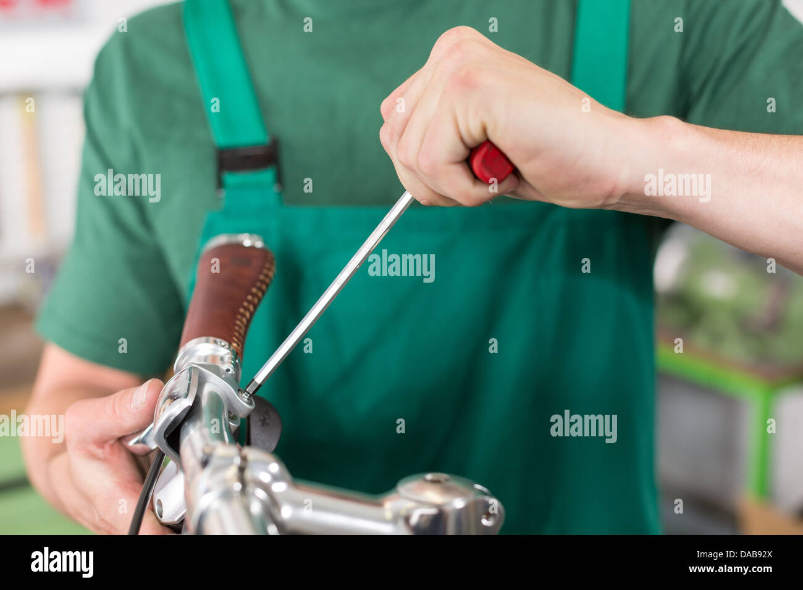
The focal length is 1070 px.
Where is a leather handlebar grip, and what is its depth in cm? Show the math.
Position in the image: (229, 289)
Edges: (208, 337), (249, 234)
Size in pixels = √((249 - 208)² + (337 - 234)²) = 111 px
Actual size ≈ 7.2 cm
Depth = focal length × actual size / size in pixels = 1070 × 7.2 / 111 = 69.4 cm
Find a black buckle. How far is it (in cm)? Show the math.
Position in the image: (246, 159)
Edges: (217, 167), (277, 150)
Size in pixels = √((277 - 217)² + (167 - 150)²) = 62 px
Actual size ≈ 4.7 cm
Depth = focal length × actual size / size in pixels = 1070 × 4.7 / 62 = 81.1 cm
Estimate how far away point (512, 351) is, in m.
0.813
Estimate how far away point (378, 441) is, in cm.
83.3
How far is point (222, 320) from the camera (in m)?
0.653
